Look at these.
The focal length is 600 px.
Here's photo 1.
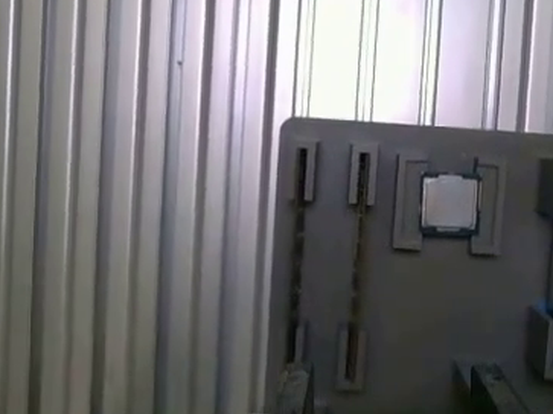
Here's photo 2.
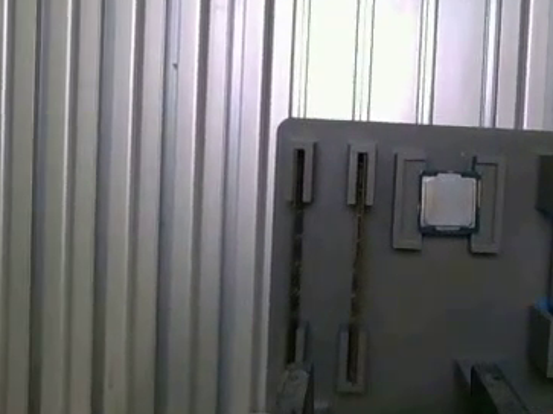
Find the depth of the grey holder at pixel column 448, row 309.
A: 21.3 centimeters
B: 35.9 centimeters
B
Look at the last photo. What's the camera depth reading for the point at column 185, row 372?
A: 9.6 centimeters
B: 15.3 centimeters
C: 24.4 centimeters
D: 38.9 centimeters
D
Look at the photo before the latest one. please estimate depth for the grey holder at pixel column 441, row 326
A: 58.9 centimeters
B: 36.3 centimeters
B
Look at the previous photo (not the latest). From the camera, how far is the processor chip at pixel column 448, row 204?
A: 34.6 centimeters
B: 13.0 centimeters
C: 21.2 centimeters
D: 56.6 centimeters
A
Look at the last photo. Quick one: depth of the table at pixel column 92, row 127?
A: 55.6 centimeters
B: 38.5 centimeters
B
